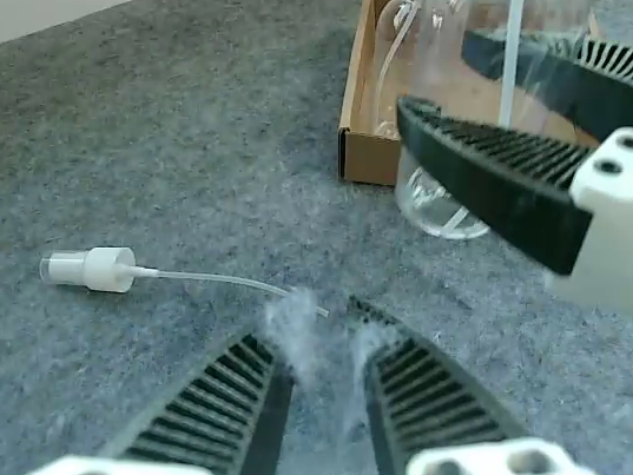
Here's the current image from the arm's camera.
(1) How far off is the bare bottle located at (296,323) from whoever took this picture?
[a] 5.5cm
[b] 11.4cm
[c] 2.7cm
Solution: [b]
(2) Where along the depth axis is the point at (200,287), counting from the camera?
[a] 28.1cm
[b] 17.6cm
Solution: [a]
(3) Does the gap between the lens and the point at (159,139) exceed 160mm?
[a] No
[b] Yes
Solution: [b]
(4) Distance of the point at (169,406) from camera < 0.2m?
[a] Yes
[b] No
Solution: [a]
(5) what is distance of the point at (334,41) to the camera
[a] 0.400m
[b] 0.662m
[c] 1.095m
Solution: [a]
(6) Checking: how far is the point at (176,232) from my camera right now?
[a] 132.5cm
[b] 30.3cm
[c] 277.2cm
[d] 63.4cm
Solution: [b]
